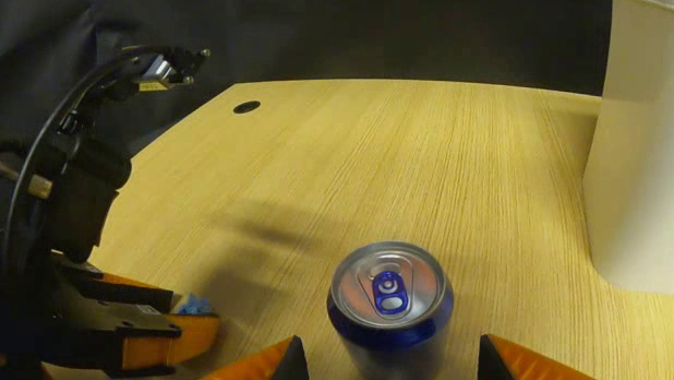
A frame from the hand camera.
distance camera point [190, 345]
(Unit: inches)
8.0 inches.

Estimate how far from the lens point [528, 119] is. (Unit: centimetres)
42.6 centimetres.

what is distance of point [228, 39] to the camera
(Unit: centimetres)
65.5 centimetres.

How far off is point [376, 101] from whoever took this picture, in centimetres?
53.9 centimetres.

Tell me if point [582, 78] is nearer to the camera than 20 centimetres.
No.

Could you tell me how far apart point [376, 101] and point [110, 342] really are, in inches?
20.0 inches.

